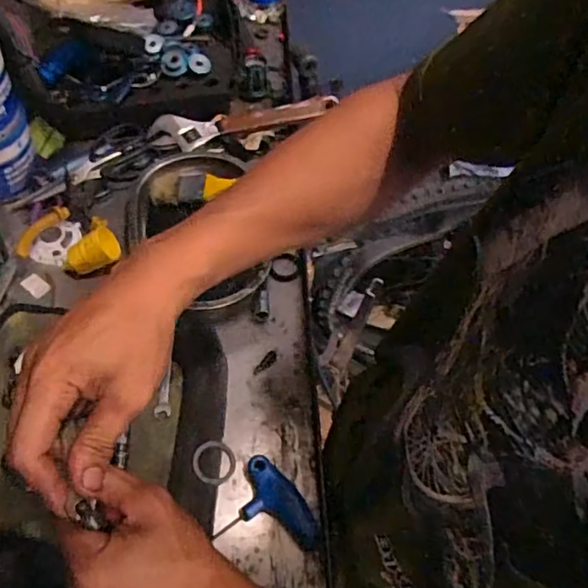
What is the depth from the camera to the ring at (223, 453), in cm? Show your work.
Edges: (216, 440), (216, 487)
Physical span parallel to the image plane: about 4.3 cm
Apparent span = 487 - 440 = 47 px
Focal length: about 540 px
Depth = focal length * physical span / apparent span = 540 * 4.3 / 47 = 49.4 cm
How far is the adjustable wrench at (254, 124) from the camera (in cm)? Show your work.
Edges: (148, 129), (332, 107)
Physical span parallel to the image plane: about 23.6 cm
Apparent span = sqrt((332 - 148)^2 + (129 - 107)^2) = 185 px
Depth = focal length * physical span / apparent span = 540 * 23.6 / 185 = 68.9 cm
